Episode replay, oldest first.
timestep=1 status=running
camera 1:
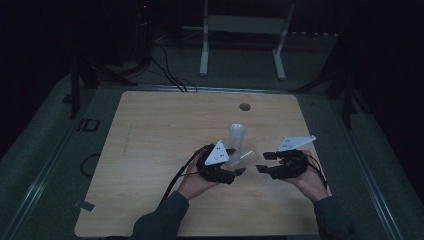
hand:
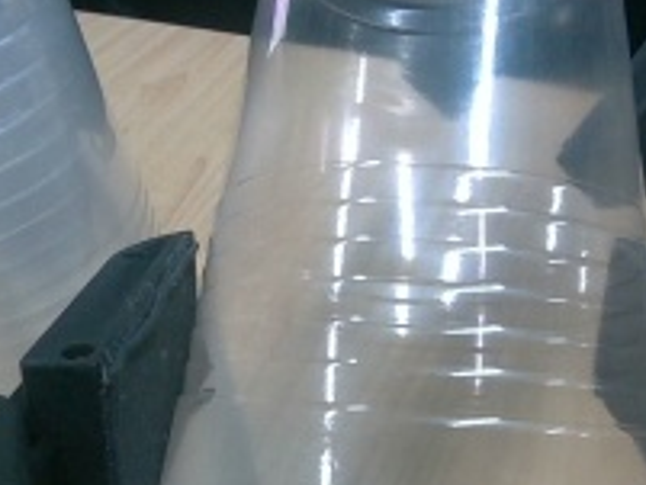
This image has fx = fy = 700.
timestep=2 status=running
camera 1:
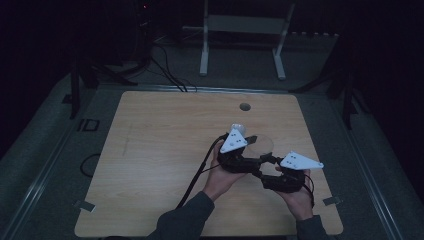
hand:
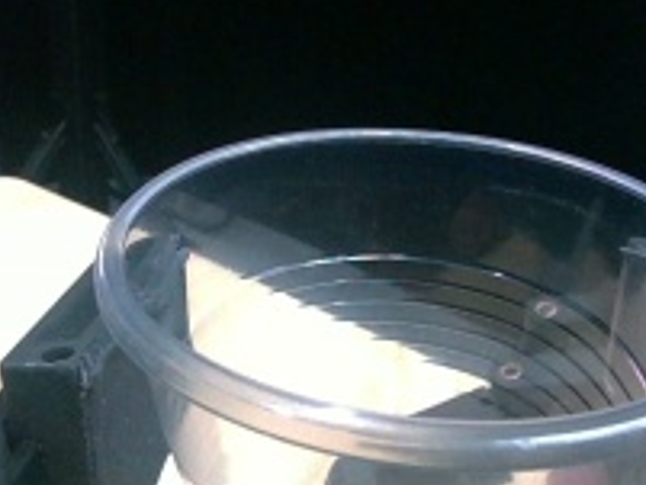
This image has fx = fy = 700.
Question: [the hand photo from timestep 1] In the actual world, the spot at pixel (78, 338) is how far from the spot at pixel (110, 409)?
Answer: Approximately 0.9 cm.

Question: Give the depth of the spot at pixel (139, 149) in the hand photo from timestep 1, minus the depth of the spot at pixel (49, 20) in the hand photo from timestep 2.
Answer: -98.8 cm.

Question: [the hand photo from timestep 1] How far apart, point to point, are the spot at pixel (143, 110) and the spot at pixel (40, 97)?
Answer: Approximately 32.8 cm.

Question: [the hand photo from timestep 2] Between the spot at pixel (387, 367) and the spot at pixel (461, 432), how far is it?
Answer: Approximately 8.6 cm.

